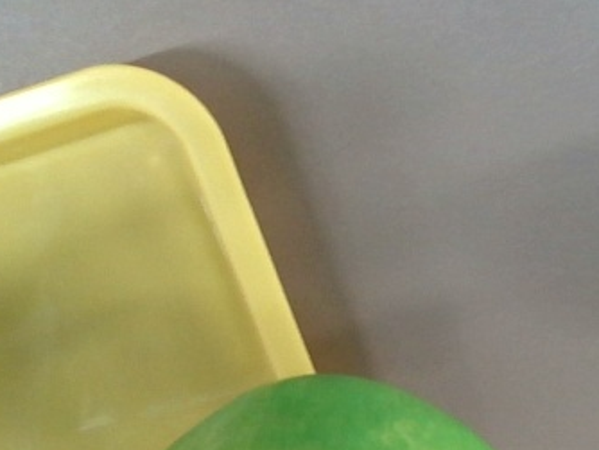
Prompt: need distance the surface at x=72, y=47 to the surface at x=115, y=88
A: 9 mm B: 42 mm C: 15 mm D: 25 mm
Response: B: 42 mm

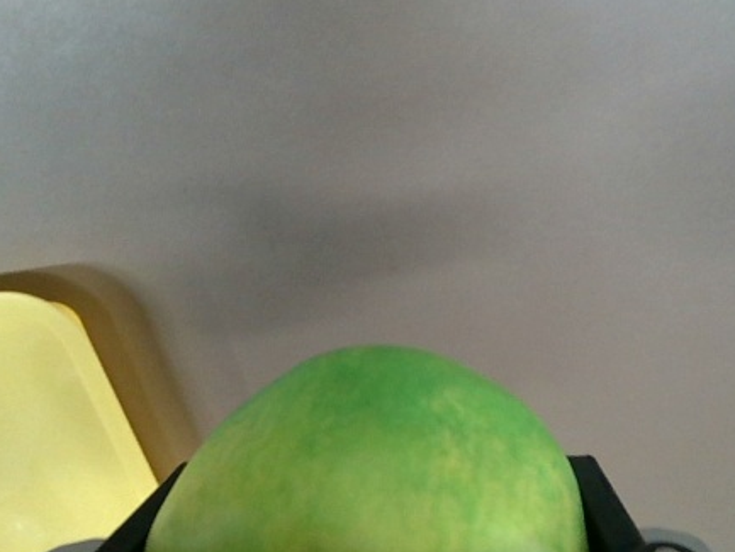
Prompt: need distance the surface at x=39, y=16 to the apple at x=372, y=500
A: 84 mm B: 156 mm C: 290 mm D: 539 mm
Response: C: 290 mm

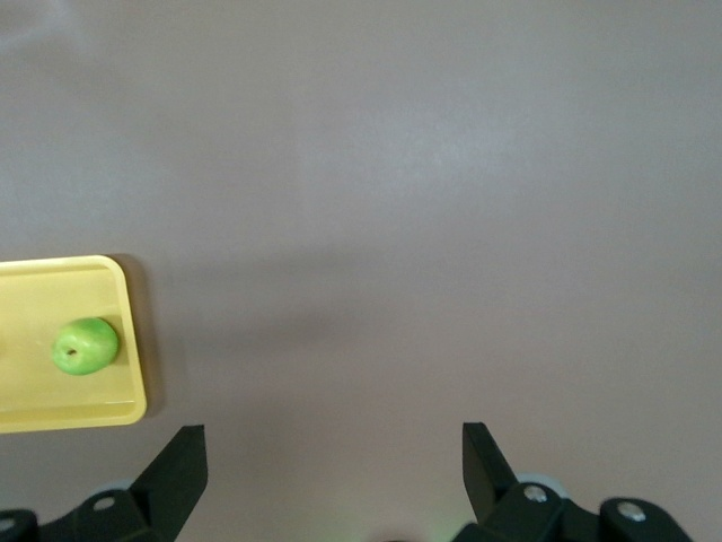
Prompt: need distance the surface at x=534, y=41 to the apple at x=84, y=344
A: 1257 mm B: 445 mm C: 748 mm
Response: C: 748 mm

